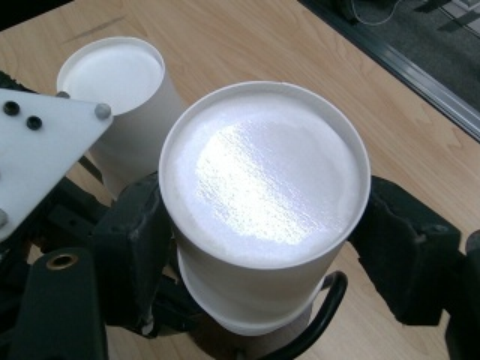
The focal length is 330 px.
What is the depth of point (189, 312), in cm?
19.0
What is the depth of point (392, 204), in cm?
7.9
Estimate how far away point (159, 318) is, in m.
0.178
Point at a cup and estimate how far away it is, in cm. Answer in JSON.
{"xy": [266, 173], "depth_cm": 8.8}
